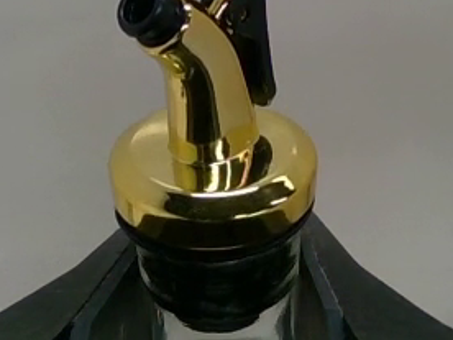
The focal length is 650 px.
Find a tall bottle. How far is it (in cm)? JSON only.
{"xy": [215, 173], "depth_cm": 10.4}
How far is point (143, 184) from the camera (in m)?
0.10
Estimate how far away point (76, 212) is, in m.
0.33
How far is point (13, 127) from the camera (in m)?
0.29
